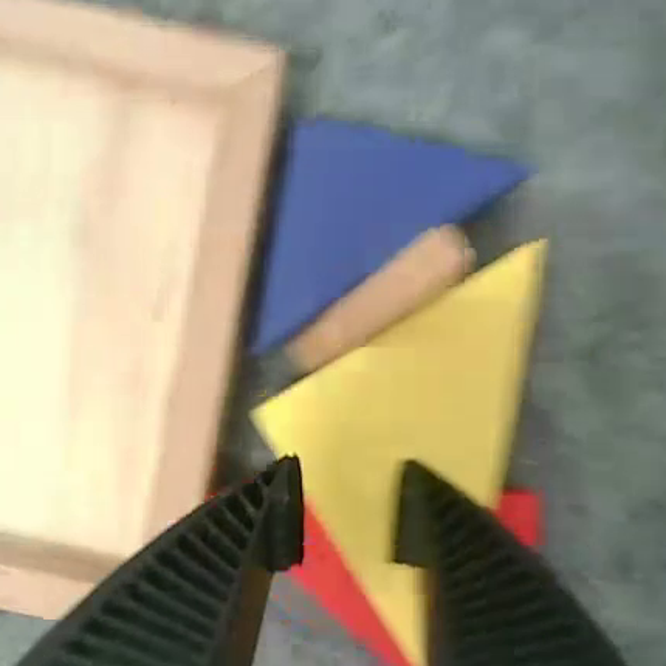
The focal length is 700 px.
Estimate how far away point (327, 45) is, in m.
0.150
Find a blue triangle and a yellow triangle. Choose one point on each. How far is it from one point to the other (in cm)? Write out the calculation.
Blue triangle: pixel (363, 189), depth ~ 14.8 cm
Yellow triangle: pixel (431, 391), depth ~ 15.0 cm
Gap across the image ~ 4.5 cm
Depth gap = 15.0 - 14.8 = 0.2 cm
Straight-line distance = sqrt(gap across the image**2 + depth gap**2) = sqrt(4.5**2 + 0.2**2) = 4.5 cm
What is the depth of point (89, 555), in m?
0.158
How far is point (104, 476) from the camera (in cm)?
15.8
